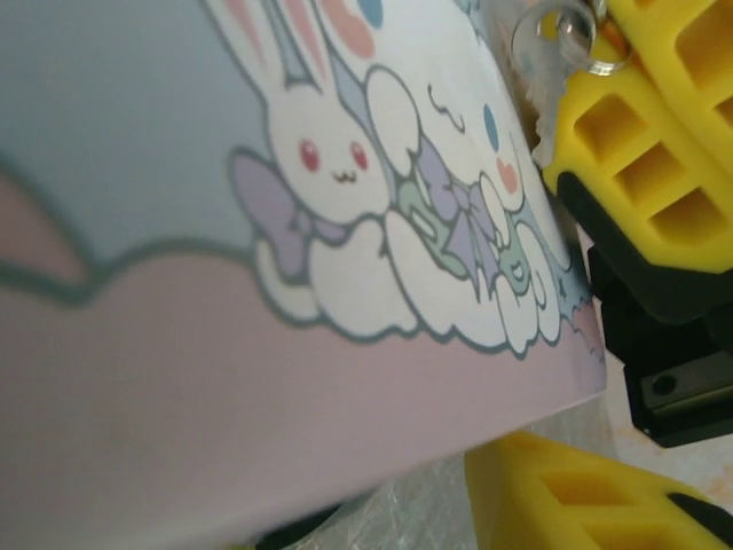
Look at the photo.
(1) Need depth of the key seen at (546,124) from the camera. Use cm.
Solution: About 9.0 cm.
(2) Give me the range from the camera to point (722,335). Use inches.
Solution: Maybe 3.5 in.
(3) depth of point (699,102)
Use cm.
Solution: Looks like 7.4 cm.
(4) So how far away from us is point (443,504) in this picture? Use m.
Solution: It's roughly 0.177 m from the lens.
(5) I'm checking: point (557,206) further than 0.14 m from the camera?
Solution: No
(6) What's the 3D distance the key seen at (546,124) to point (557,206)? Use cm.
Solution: Straight line: 2.0 cm.
